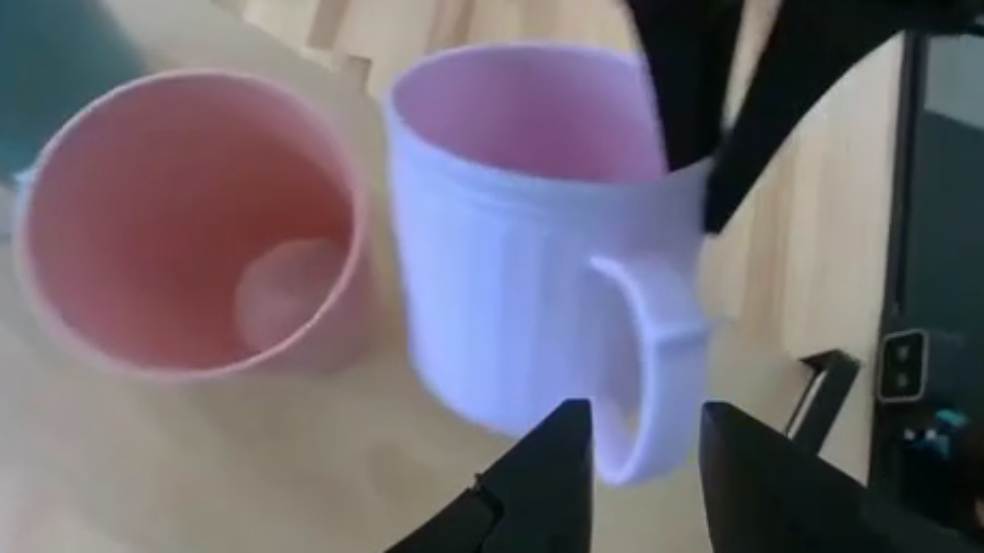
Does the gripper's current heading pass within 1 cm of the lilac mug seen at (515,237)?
no
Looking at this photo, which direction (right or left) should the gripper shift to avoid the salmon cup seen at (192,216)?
right
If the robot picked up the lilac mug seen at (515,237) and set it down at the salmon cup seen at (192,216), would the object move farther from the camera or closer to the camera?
farther
